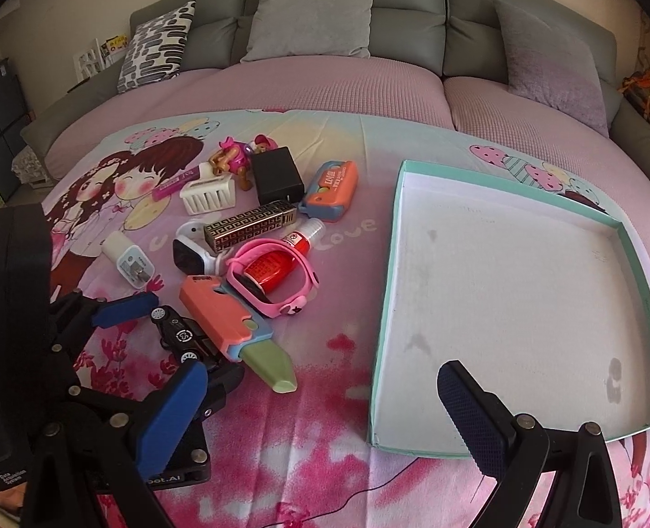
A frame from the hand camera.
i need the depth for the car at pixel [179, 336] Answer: 154 mm
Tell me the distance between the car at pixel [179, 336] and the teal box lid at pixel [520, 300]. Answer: 248 mm
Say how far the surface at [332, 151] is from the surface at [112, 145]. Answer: 465 mm
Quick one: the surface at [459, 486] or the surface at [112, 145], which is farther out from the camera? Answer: the surface at [112, 145]
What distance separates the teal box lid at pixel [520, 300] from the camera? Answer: 181 mm
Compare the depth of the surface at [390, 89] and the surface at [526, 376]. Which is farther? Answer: the surface at [390, 89]
